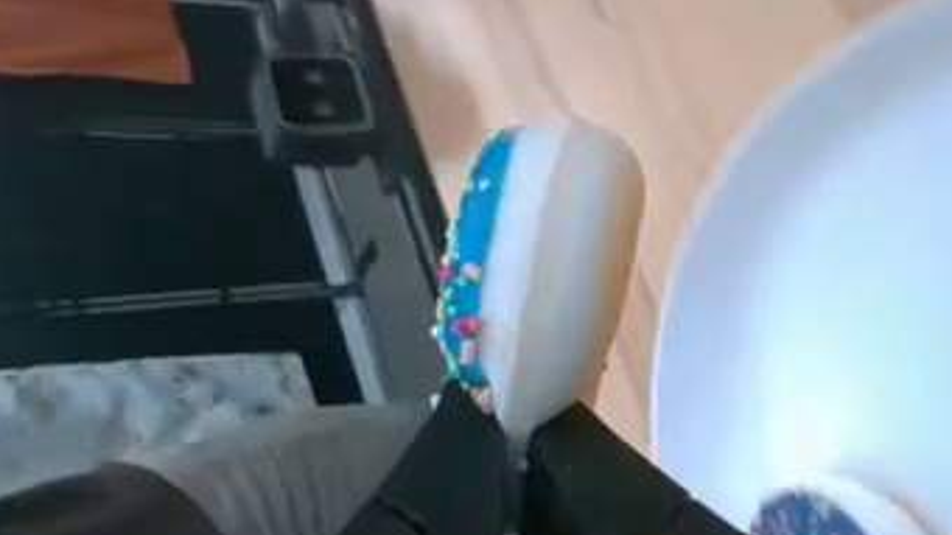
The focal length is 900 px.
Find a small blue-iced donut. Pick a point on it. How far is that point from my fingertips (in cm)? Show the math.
Where the fingertips would meet: at (522, 422), depth ≈ 10.9 cm
Small blue-iced donut: at (539, 289), depth ≈ 9.3 cm
Forward = object depth - fingertip depth = 9.3 - 10.9 = -1.6 cm
Right of the fingertips ≈ 0.0 cm
Down from the fingertips ≈ -1.6 cm
Straight-line distance = √(forward² + right² + down²) = √((-1.6)² + 0.0² + (-1.6)²) = 2.3 cm
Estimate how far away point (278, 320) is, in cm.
212.5
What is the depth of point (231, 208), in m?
2.20
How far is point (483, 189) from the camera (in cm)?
10.1
